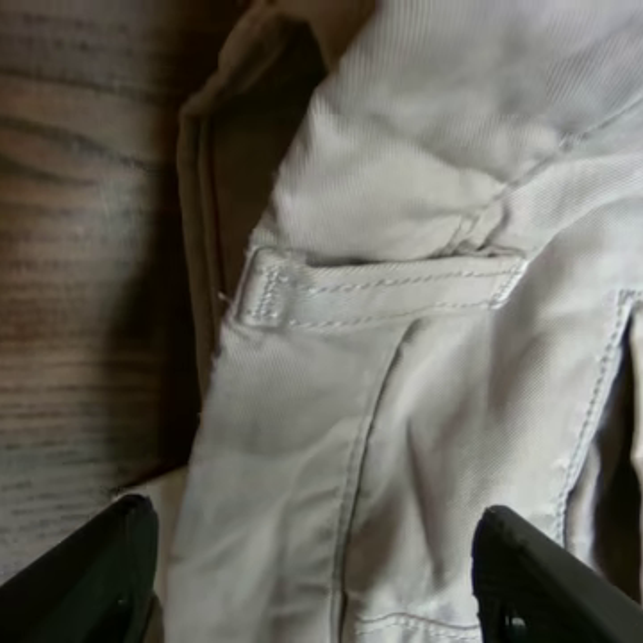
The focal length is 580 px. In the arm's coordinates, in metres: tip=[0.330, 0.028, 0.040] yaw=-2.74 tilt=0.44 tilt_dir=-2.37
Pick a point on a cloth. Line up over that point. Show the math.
Cloth: at (574, 225)
Where the gripper would land: (266, 456)
Error right in the image ≈ 0.082 m
Error up in the image ≈ 0.041 m
Image right, in the arm's axes = (cos(yaw), sin(yaw)) = (cos(-2.74), sin(-2.74)) = (-0.920, -0.391)
Image up, in the arm's axes = (-sin(yaw), cos(yaw)) = (0.391, -0.920)
Move = error right * image right + error up * image up = 0.082 * (-0.920, -0.391) + 0.041 * (0.391, -0.920) = (-0.059, -0.070) m
Target = tip + move = (0.330, 0.028) + (-0.059, -0.070) = (0.271, -0.042) m
Distance to move = sqrt((-0.059)^2 + (-0.070)^2) = 0.092 m
Lined up before the move (within 0.02 m)? 0.092 >= 0.02, so no
